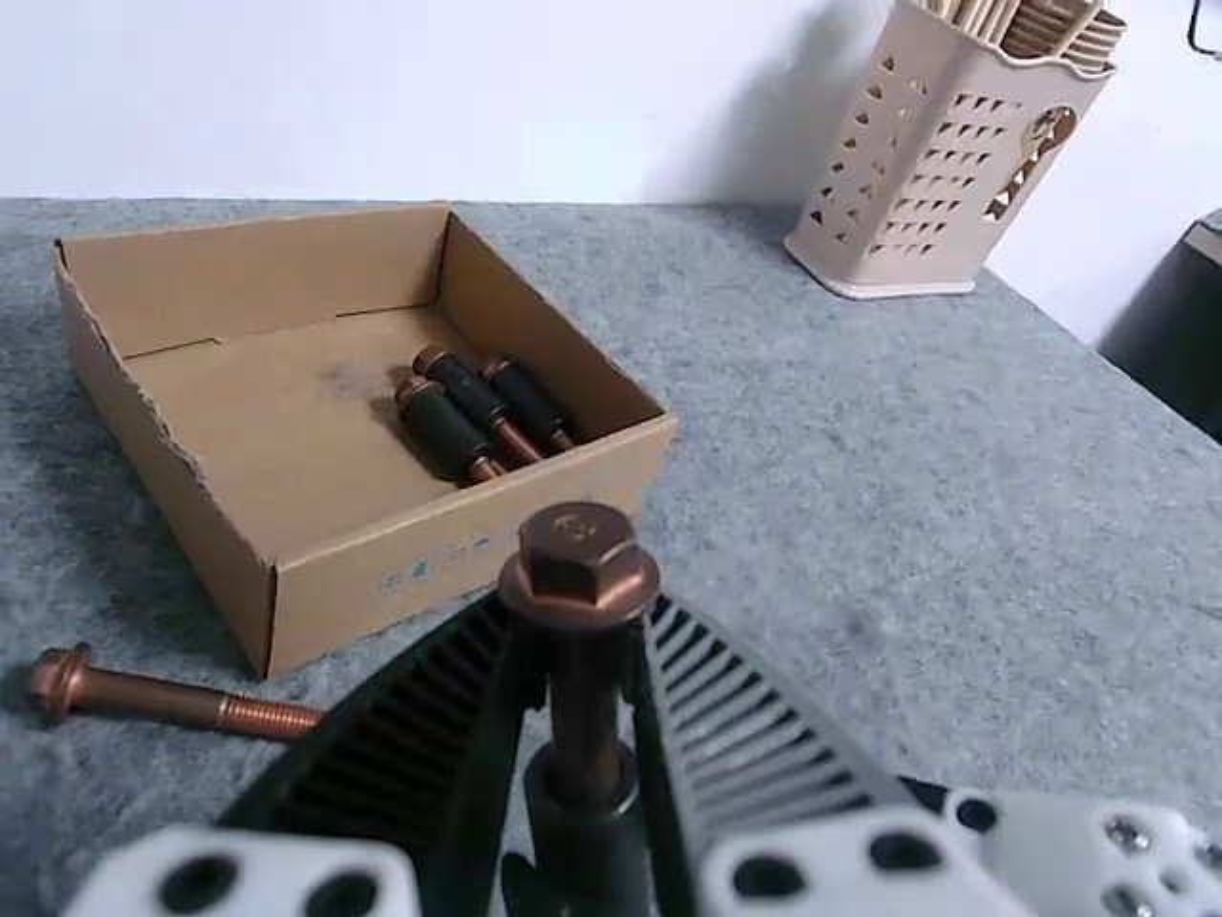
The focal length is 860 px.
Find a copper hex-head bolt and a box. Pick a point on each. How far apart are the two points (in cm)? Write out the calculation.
Copper hex-head bolt: pixel (579, 577), depth ≈ 10.5 cm
Box: pixel (239, 348), depth ≈ 33.9 cm
Difference across the image ≈ 15.3 cm
Depth difference = 33.9 - 10.5 = 23.4 cm
Straight-line distance = √(difference across the image² + depth difference²) = √(15.3² + 23.4²) = 28.0 cm
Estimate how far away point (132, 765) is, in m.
0.217
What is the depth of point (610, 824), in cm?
12.4
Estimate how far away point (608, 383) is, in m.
0.331
